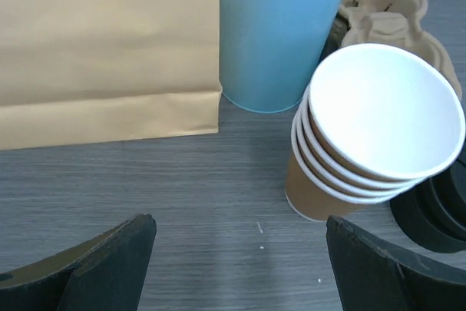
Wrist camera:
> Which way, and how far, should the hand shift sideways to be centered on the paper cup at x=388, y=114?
right: 8.6 centimeters
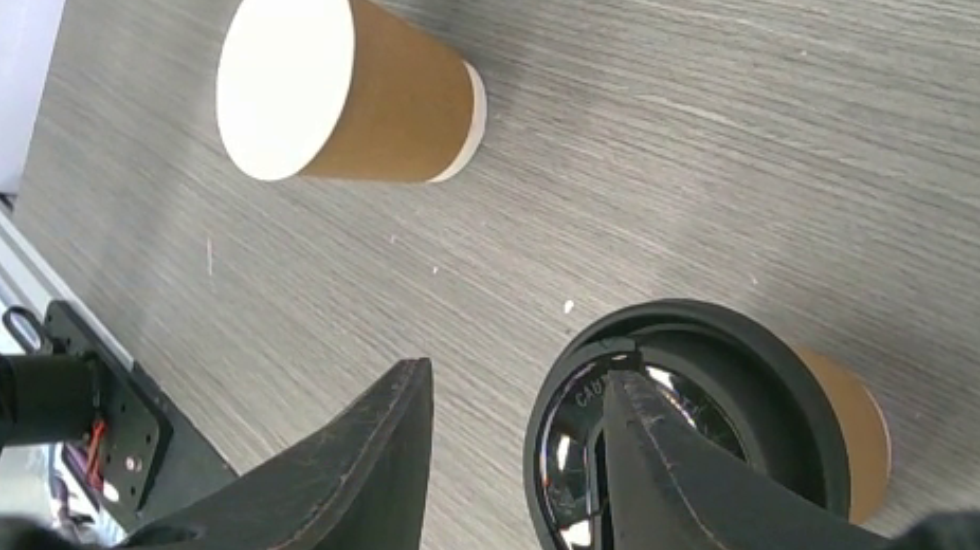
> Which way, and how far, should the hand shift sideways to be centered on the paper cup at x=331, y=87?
left: 7.2 centimeters
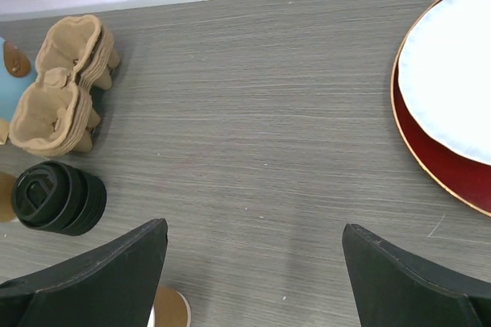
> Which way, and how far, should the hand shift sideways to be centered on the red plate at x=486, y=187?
right: 21.1 centimeters
